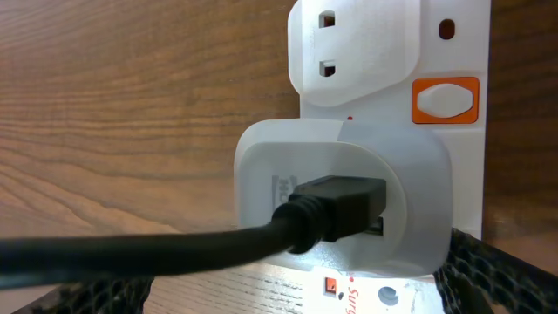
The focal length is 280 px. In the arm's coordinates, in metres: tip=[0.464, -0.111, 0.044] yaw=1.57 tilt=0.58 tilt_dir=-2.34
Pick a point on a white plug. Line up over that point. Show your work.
White plug: at (268, 161)
Going straight down, the gripper lands at: (323, 221)
Error right in the picture ≈ 0.000 m
Error up in the picture ≈ 0.033 m
Picture right, in the arm's axes = (cos(yaw), sin(yaw)) = (cos(1.57), sin(1.57)) = (0.001, 1.000)
Picture up, in the arm's axes = (-sin(yaw), cos(yaw)) = (-1.000, 0.001)
Move = error right × picture right + error up × picture up = 0.000 × (0.001, 1.000) + 0.033 × (-1.000, 0.001) = (-0.033, 0.000) m
New position = tip + move = (0.464, -0.111) + (-0.033, 0.000) = (0.431, -0.111) m
Length of the move = √((-0.033)² + 0.000²) = 0.033 m
Lined up already (within 0.02 m)? 0.033 ≥ 0.02, so no
